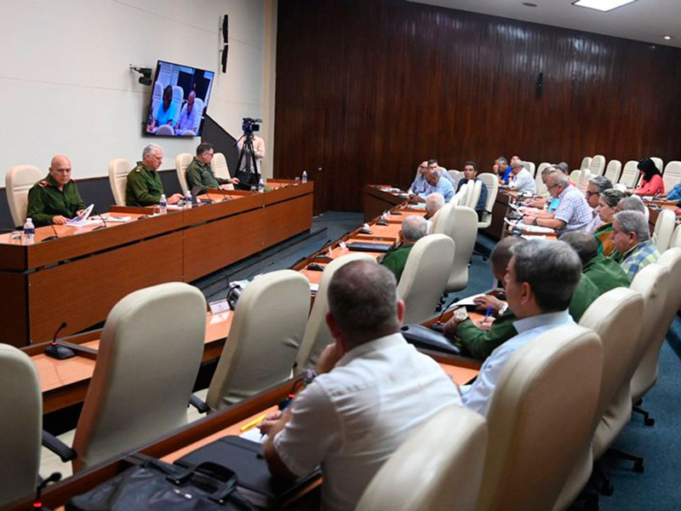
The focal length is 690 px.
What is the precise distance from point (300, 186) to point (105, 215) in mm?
4070

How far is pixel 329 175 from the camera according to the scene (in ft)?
44.0

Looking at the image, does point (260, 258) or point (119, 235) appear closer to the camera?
point (119, 235)

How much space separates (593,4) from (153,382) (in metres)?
11.0

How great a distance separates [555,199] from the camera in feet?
24.9

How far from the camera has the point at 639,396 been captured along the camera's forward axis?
322 centimetres

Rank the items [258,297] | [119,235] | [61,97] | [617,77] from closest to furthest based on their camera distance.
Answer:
[258,297] → [119,235] → [61,97] → [617,77]

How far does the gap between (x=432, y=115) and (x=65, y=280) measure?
10257 mm

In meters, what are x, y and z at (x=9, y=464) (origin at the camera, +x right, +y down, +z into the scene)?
(-0.87, 0.55, 1.82)

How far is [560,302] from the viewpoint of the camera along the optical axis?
7.10 feet

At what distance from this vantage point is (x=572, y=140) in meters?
14.1

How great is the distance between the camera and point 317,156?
1336 cm

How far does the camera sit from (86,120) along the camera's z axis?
25.0ft

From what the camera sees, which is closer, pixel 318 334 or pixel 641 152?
pixel 318 334

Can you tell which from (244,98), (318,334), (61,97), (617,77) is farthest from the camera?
(617,77)

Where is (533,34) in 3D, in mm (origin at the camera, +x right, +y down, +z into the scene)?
(3788, -4340, 13589)

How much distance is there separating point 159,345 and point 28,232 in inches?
99.0

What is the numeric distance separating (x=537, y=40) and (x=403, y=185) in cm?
389

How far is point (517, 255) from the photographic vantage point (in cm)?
220

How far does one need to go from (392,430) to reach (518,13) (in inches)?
497

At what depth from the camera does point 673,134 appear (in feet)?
46.9

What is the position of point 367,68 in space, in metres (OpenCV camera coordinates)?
(0.51, -3.55, 13.16)

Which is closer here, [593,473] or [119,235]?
[593,473]
